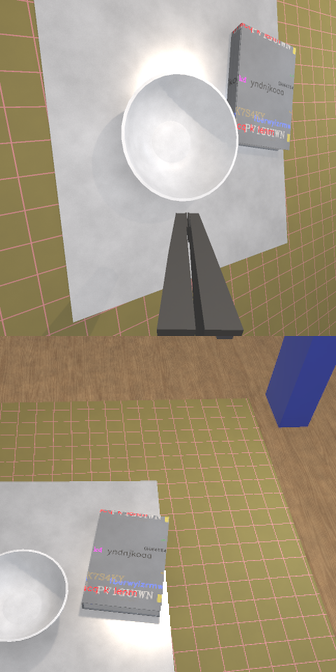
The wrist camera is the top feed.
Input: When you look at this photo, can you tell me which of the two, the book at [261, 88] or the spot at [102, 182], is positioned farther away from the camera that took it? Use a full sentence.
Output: Of the book at [261, 88] and the spot at [102, 182], the one with the larger depth is the book at [261, 88].
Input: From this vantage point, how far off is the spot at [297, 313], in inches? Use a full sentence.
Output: The distance between the lens and the spot at [297, 313] is 13.7 inches.
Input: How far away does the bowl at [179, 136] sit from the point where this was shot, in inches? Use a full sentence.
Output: The distance from the camera to the bowl at [179, 136] is 9.6 inches.
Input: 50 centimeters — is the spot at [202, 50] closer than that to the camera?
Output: yes
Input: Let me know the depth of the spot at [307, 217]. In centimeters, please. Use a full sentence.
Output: Measured from the camera, the spot at [307, 217] is 35.1 centimeters away.
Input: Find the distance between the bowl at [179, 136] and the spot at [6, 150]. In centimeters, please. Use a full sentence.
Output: A straight line from the bowl at [179, 136] to the spot at [6, 150] would be 18.7 centimeters long.
